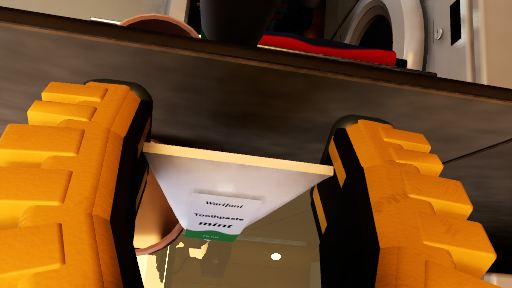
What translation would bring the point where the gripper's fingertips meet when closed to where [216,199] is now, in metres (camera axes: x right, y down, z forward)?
(-0.008, 0.011, 0.021)

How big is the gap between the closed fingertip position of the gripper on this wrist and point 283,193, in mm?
22

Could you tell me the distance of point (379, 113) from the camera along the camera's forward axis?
8.05 inches

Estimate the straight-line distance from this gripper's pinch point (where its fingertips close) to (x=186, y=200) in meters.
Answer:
0.04

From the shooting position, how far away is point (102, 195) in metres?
0.08

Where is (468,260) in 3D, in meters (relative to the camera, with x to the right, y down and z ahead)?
(0.041, 0.022, 0.083)

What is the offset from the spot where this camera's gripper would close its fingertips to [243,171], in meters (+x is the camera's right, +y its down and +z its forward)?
(0.002, 0.001, 0.001)

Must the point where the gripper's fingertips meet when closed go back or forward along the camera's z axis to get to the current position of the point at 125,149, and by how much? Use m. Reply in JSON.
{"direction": "back", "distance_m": 0.026}

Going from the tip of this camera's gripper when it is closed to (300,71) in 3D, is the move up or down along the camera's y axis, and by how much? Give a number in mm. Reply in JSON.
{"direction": "up", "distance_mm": 34}

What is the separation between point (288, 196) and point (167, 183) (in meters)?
0.04

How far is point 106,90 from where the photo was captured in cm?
10.5

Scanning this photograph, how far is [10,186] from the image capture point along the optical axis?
0.07 meters

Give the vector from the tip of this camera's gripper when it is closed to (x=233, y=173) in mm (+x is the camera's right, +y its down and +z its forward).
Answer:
(-1, 2, 3)

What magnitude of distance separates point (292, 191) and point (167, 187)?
0.04m

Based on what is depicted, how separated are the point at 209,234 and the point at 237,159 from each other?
0.277 feet

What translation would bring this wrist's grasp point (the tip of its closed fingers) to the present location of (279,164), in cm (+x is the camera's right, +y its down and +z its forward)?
(1.1, -0.1, -0.5)

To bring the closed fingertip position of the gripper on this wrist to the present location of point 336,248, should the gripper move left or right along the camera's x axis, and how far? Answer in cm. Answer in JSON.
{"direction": "right", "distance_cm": 2.4}

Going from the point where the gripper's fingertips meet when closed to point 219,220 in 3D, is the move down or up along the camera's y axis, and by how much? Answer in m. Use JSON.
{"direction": "down", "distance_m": 0.022}

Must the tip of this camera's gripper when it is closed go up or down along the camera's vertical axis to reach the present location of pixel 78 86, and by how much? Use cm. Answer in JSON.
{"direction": "up", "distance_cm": 2.0}

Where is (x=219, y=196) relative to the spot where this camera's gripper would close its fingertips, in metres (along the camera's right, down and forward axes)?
(-0.007, 0.010, 0.018)
